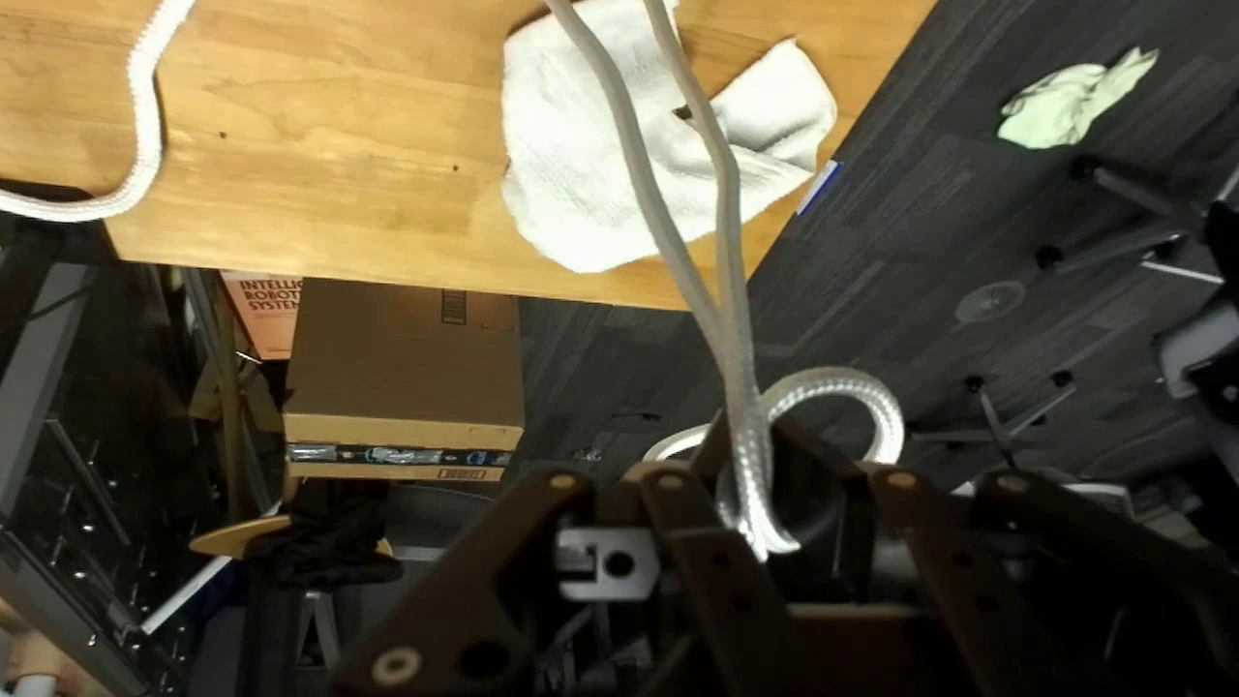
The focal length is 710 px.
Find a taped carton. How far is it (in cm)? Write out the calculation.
Location: (403, 358)
Edges: (288, 378), (520, 383)
Size in the image = √((520 − 288)² + (383 − 378)²) = 232 px
True size ≈ 32.5 cm
Distance = focal length × true size / size in the image = 710 × 32.5 / 232 = 99.5 cm
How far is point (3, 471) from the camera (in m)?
0.993
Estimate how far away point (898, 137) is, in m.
1.749
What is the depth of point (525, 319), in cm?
215.2
